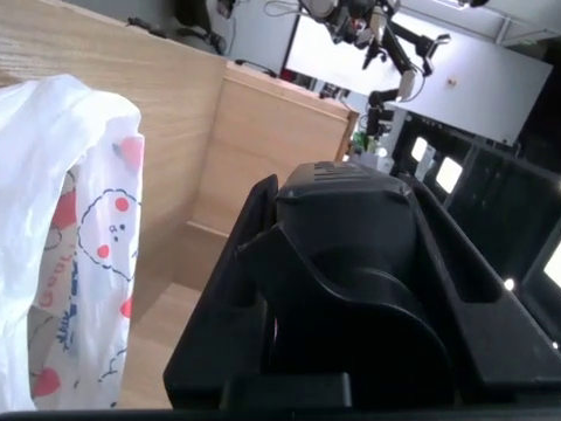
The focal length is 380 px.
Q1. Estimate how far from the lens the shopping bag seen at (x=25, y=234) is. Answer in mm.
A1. 192 millimeters

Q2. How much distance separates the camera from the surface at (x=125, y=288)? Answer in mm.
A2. 342 millimeters

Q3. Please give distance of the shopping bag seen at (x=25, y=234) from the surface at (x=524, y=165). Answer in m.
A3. 5.359 meters

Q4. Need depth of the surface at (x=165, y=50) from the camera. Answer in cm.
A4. 46.8 centimeters

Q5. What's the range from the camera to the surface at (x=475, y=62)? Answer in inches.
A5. 170.7 inches

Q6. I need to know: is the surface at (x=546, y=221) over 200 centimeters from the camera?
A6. yes

